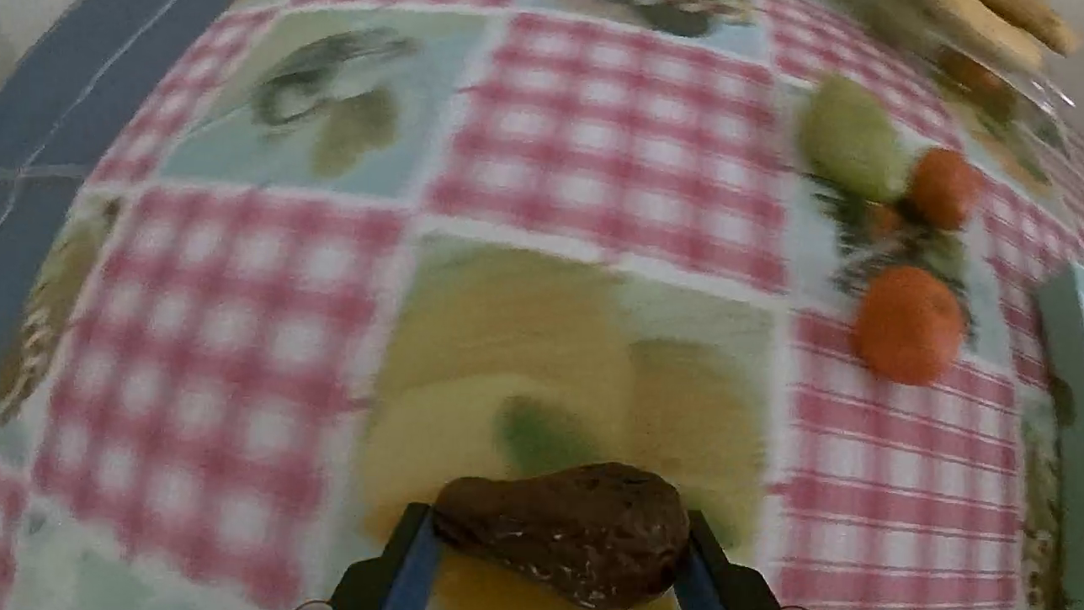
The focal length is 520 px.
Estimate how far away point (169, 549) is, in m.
0.11
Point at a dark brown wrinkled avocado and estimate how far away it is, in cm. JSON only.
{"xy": [603, 532], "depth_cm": 10.2}
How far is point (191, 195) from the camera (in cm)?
15.1
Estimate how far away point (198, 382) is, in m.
0.13
